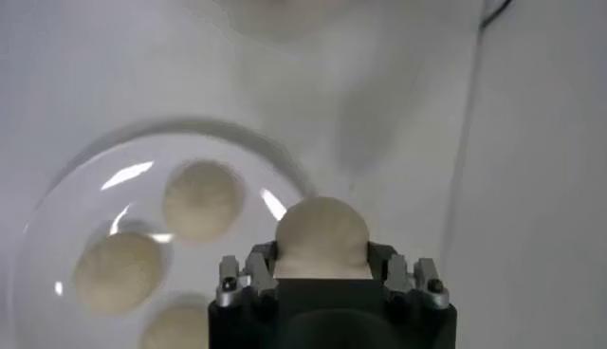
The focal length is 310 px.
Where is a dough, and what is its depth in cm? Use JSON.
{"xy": [117, 278], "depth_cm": 38.2}
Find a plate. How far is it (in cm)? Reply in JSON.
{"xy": [101, 201], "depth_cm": 37.1}
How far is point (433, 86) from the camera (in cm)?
48.8
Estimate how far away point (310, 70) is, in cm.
45.1
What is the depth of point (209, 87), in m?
0.414
